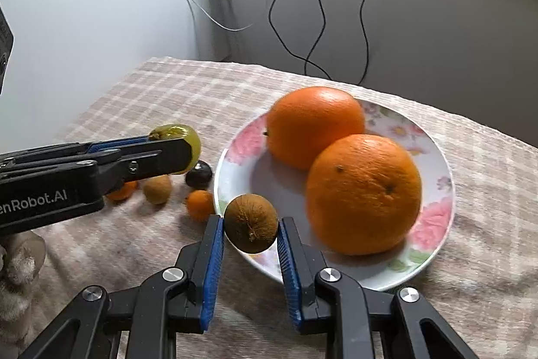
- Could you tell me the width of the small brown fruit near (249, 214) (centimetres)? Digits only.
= 2.4
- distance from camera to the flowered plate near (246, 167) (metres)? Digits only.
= 0.209
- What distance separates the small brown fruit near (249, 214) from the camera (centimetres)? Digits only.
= 11.3
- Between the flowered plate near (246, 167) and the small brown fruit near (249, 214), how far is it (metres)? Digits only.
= 0.097
